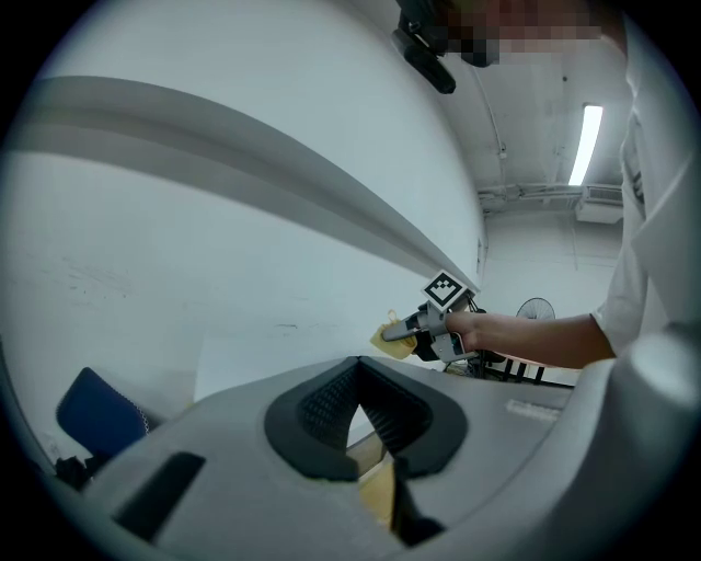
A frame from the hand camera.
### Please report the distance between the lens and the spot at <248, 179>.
412 millimetres.

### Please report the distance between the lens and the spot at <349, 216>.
684 millimetres.

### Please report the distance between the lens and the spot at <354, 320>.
743 millimetres.

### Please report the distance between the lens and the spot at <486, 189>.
1830 millimetres.

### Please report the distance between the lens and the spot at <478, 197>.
2023 millimetres.

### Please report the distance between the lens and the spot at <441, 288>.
283 millimetres.

